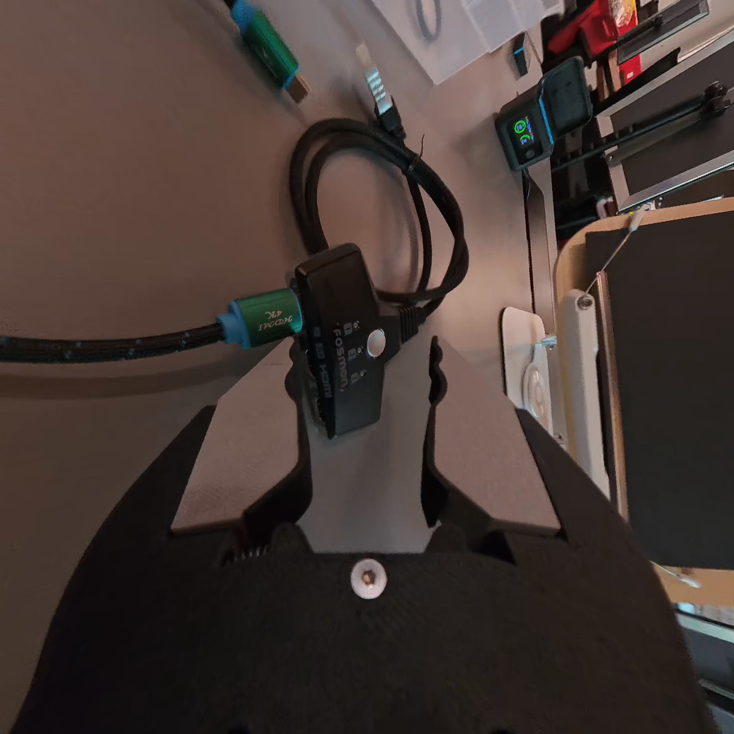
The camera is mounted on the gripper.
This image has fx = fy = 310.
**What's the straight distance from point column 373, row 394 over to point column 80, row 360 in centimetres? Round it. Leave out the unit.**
12

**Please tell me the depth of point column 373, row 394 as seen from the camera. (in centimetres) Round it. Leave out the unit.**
17

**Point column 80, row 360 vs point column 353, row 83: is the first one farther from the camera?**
No.

